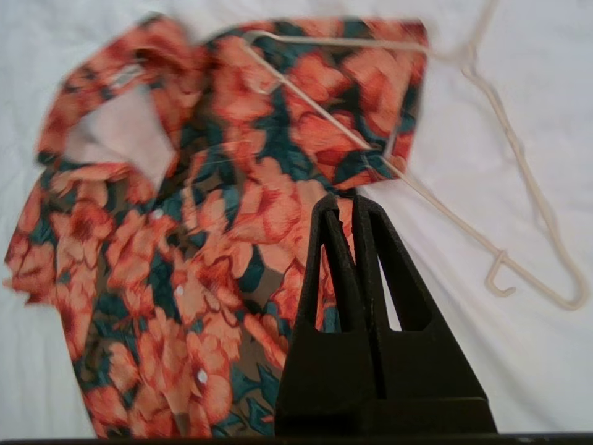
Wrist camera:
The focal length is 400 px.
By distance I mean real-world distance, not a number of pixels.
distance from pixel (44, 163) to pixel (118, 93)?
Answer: Approximately 5.5 in
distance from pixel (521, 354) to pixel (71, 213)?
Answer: Approximately 23.9 in
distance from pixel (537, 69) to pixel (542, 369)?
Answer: Approximately 9.7 in
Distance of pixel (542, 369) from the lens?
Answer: Approximately 12.1 in
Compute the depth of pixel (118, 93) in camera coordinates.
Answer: Approximately 21.8 in
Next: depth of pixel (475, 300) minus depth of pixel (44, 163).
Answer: Approximately -8.9 in
